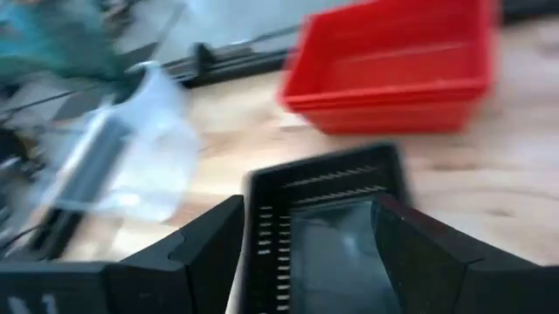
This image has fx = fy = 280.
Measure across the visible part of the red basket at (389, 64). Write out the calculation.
Actual span ≈ 16.4 cm
Opposite edges: (288, 66), (491, 66)
Apparent span = 491 - 288 = 203 px
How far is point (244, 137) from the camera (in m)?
0.367
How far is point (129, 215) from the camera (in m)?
0.395
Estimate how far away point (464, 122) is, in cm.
21.7
